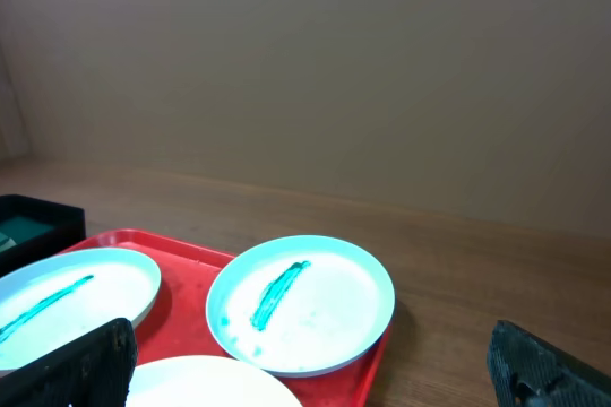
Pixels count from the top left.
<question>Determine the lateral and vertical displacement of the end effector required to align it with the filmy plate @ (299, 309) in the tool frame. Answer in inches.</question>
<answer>The gripper should go 0.6 inches to the left and 7.0 inches down.</answer>
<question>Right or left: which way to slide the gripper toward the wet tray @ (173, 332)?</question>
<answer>Hmm, left.</answer>
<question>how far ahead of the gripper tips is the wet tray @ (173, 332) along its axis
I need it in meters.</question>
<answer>0.193 meters more.</answer>
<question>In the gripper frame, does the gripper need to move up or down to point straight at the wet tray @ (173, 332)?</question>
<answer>In the gripper frame, the vertical direction toward the wet tray @ (173, 332) is down.</answer>
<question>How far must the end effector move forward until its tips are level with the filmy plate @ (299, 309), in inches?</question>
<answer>About 8.5 inches.</answer>
